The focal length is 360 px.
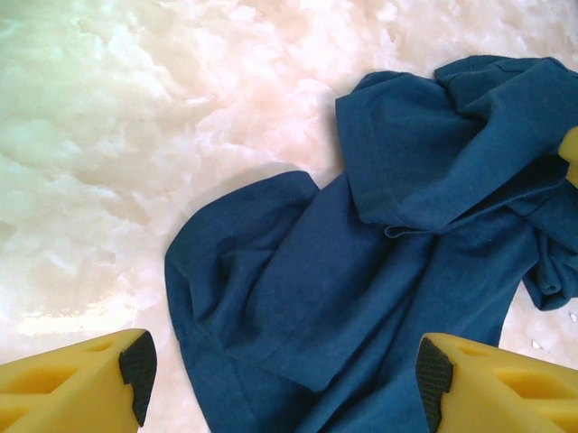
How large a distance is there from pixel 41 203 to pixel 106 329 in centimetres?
8.1

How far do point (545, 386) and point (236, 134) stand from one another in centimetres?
21.5

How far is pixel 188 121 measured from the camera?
0.776ft

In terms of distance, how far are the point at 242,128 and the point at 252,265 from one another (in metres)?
0.10

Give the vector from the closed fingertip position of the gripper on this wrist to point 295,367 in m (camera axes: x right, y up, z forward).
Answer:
(0.006, -0.046, 0.099)

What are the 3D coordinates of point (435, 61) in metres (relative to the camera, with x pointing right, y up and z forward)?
(0.138, 0.142, 0.318)

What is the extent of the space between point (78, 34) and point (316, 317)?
23.4 cm

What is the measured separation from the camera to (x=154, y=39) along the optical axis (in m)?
0.24

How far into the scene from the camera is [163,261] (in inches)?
8.35

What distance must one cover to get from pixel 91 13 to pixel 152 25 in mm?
38

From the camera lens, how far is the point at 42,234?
19.6 centimetres

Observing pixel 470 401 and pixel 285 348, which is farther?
pixel 285 348

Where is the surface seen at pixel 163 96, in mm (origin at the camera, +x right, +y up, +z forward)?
(-80, 82, 235)

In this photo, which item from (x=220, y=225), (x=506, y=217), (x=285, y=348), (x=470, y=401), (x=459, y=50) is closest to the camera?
(x=470, y=401)

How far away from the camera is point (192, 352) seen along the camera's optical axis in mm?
202

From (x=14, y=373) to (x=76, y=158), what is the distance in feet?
0.57

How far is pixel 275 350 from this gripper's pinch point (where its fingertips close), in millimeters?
105

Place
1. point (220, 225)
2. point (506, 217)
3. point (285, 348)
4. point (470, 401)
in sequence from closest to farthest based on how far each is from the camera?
1. point (470, 401)
2. point (285, 348)
3. point (220, 225)
4. point (506, 217)

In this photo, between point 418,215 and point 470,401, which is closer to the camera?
point 470,401

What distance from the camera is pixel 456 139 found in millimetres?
233

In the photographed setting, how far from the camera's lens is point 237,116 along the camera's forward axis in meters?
0.25

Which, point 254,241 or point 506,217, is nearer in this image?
point 254,241

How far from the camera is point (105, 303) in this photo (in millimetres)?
198

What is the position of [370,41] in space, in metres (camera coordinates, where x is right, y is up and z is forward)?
(0.075, 0.152, 0.300)

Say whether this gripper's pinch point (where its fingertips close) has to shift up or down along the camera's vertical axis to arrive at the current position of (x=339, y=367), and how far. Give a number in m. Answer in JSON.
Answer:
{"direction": "down", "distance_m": 0.049}

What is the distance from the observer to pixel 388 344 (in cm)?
20.6

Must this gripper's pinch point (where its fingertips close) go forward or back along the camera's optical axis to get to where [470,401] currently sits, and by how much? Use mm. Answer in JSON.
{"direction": "back", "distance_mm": 24}
